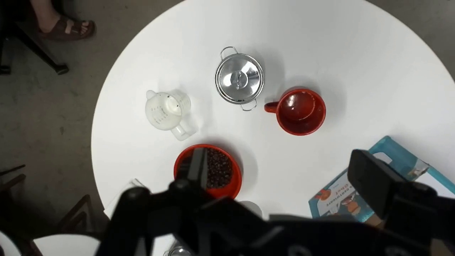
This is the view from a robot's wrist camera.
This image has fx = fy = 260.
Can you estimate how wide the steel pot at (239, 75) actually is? around 3.9 inches
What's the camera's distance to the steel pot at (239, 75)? around 20.3 inches
